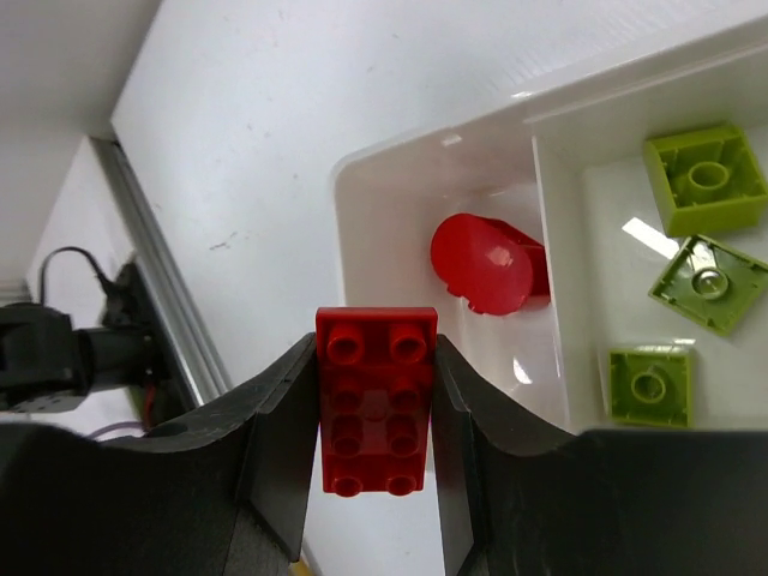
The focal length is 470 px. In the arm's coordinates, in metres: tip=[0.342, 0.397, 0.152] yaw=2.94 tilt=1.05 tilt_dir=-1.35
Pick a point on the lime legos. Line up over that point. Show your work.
Lime legos: at (702, 178)
Going straight down, the gripper lands at: (523, 329)
Gap right in the picture ≈ 0.085 m
Gap up in the picture ≈ 0.065 m
Picture right, in the arm's axes = (cos(yaw), sin(yaw)) = (cos(2.94), sin(2.94)) = (-0.980, 0.200)
Picture up, in the arm's axes = (-sin(yaw), cos(yaw)) = (-0.200, -0.980)
Move = gap right · picture right + gap up · picture up = 0.085 · (-0.980, 0.200) + 0.065 · (-0.200, -0.980) = (-0.096, -0.047) m
Target = tip + move = (0.342, 0.397) + (-0.096, -0.047) = (0.246, 0.350) m
Distance to move = √((-0.096)² + (-0.047)²) = 0.107 m
Lined up before moving (within 0.02 m)? 0.107 ≥ 0.02, so no
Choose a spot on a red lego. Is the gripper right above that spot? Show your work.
Red lego: at (376, 400)
Going straight down, the gripper lands at: (523, 329)
Gap right in the picture ≈ 0.011 m (measured parallel to the ground, though from here the point appears left of the landing spot)
Gap up in the picture ≈ -0.014 m
Picture right, in the arm's axes = (cos(yaw), sin(yaw)) = (cos(2.94), sin(2.94)) = (-0.980, 0.200)
Picture up, in the arm's axes = (-sin(yaw), cos(yaw)) = (-0.200, -0.980)
Move = gap right · picture right + gap up · picture up = 0.011 · (-0.980, 0.200) + (-0.014) · (-0.200, -0.980) = (-0.008, 0.016) m
Target = tip + move = (0.342, 0.397) + (-0.008, 0.016) = (0.334, 0.413) m
Distance to move = √((-0.008)² + 0.016²) = 0.018 m
Lined up (within 0.02 m)? 0.018 < 0.02, so yes
